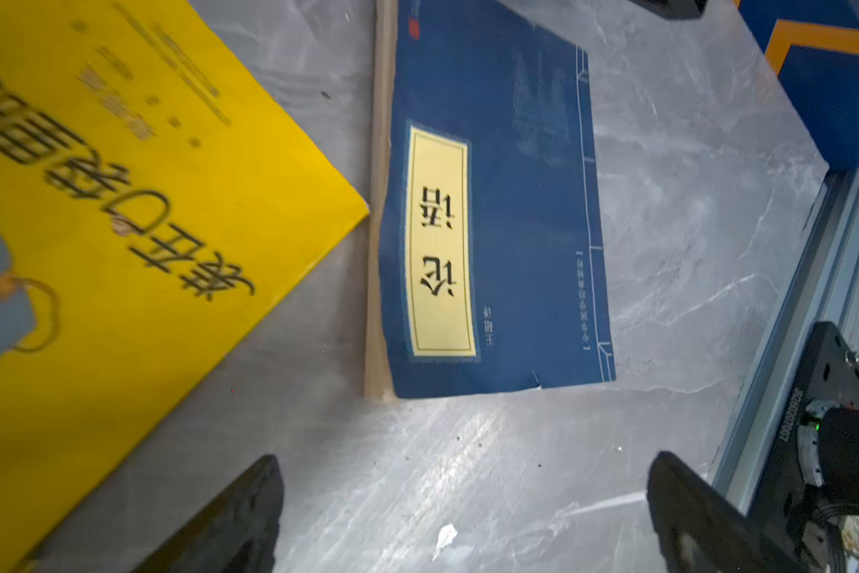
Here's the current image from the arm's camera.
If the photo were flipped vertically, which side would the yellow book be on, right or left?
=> left
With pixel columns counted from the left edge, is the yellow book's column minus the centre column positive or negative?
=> negative
